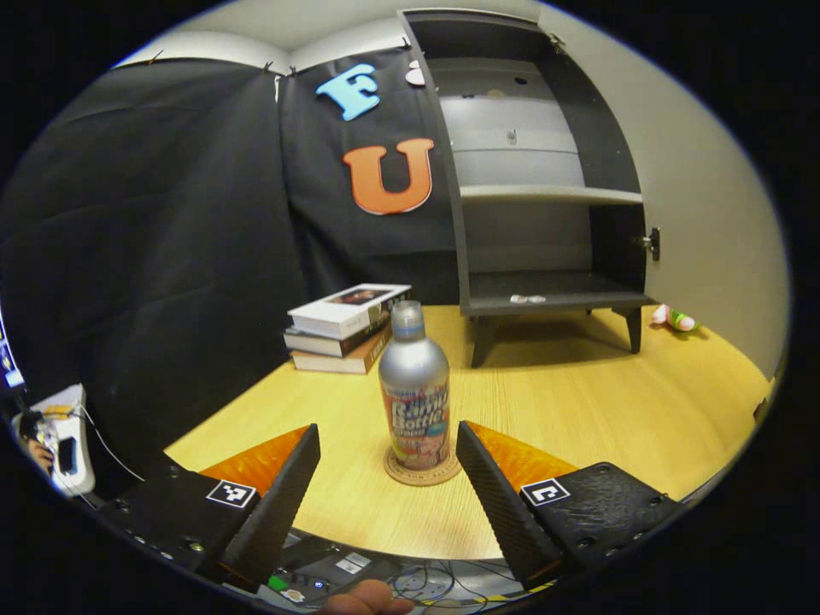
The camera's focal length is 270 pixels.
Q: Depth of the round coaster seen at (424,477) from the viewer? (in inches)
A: 9.6 inches
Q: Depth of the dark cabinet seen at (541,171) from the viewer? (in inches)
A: 20.8 inches
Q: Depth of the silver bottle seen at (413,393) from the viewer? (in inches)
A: 8.4 inches
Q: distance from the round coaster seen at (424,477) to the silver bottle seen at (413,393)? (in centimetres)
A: 13.1 centimetres
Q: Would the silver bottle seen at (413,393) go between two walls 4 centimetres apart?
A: no
